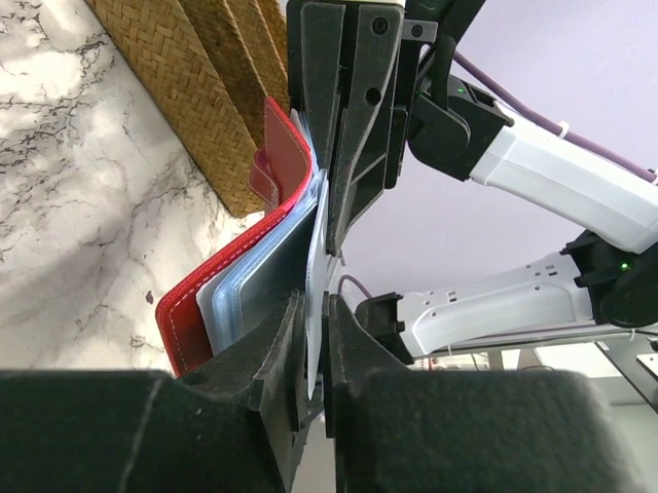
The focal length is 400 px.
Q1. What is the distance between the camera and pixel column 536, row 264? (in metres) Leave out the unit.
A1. 0.432

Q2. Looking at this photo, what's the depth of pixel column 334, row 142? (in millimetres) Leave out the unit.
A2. 201

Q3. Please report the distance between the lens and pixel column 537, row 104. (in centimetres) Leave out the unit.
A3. 62.1

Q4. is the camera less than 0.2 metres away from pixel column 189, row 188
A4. No

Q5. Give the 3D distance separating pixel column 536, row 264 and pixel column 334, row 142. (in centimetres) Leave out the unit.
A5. 32.5

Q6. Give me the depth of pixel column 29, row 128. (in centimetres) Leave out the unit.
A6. 21.8

